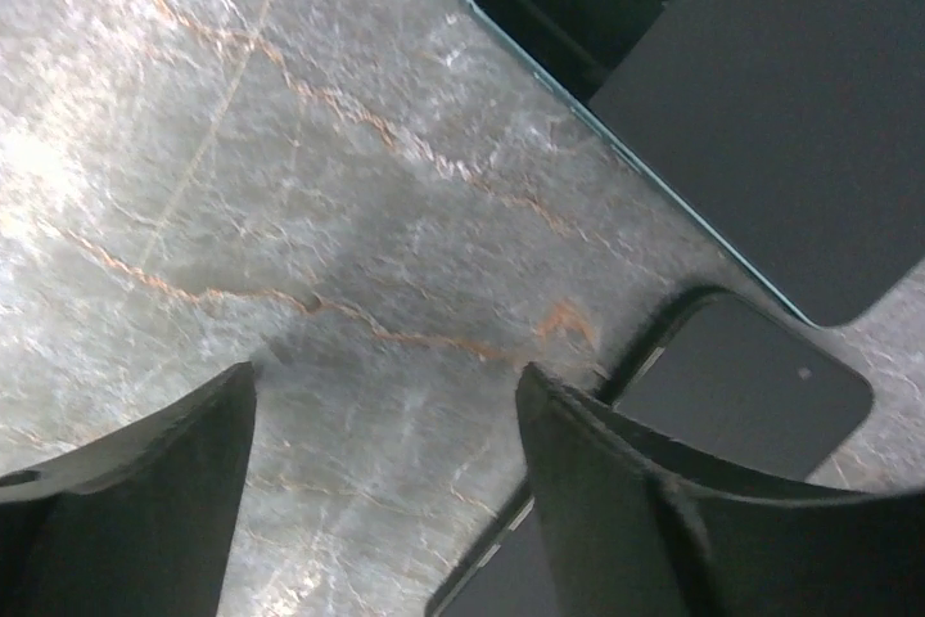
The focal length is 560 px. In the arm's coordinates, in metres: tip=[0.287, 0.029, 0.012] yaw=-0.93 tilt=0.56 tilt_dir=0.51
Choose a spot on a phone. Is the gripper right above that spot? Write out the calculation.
Phone: pixel (729, 382)
Going straight down, the gripper lands at: (384, 363)
Error right in the picture: about 0.097 m
Error up in the picture: about -0.006 m
Picture right, in the arm's axes = (cos(yaw), sin(yaw)) = (cos(-0.93), sin(-0.93)) = (0.598, -0.802)
Picture up, in the arm's axes = (-sin(yaw), cos(yaw)) = (0.802, 0.598)
Move = error right * picture right + error up * picture up = 0.097 * (0.598, -0.802) + (-0.006) * (0.802, 0.598) = (0.053, -0.081) m
Goal = tip + move = (0.287, 0.029) + (0.053, -0.081) = (0.340, -0.052) m
Length of the move = sqrt(0.053^2 + (-0.081)^2) = 0.097 m
Lined up (within 0.02 m)? 0.097 >= 0.02, so no
